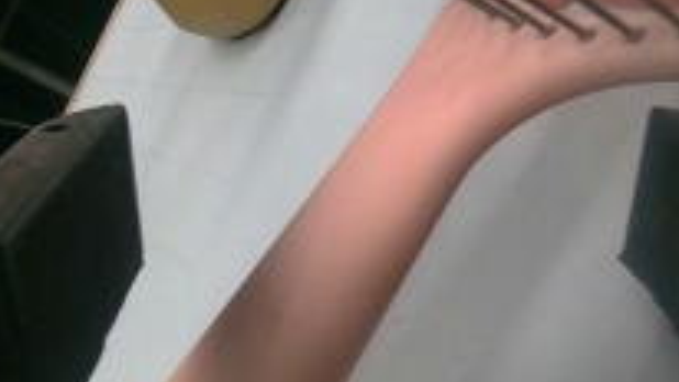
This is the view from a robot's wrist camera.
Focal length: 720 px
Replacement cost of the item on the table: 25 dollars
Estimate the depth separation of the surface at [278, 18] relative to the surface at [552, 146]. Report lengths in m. ~0.113 m
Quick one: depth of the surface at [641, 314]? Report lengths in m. ~0.105 m
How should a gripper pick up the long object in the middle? Gently, by its smooth narrow part
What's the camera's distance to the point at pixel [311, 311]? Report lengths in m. ~0.096 m
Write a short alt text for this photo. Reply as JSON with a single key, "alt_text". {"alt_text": "A long pinkish object with brown prongs at its top end lies across a pale surface, between two dark gripper jaws."}
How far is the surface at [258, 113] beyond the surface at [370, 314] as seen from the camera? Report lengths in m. ~0.128 m
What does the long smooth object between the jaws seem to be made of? It looks like it's made of smooth plastic, though it could be another material.
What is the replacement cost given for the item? 25 dollars
